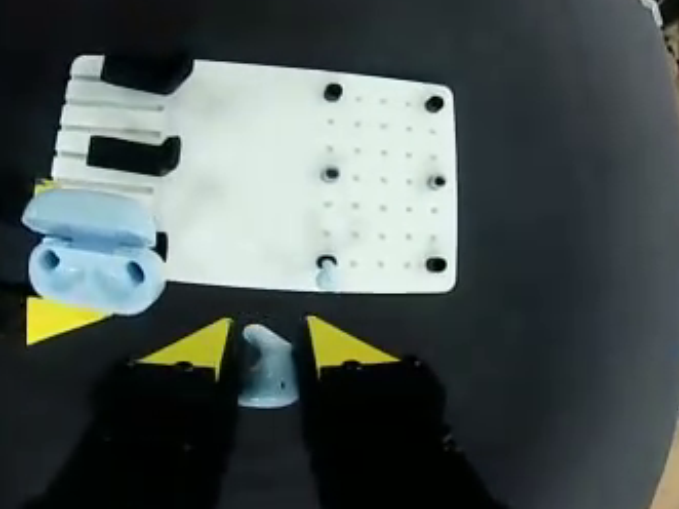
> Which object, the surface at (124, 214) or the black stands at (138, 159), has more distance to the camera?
the black stands at (138, 159)
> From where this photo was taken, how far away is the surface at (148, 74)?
about 0.248 m
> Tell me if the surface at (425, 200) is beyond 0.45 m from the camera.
no
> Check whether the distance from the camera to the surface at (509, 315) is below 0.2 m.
no
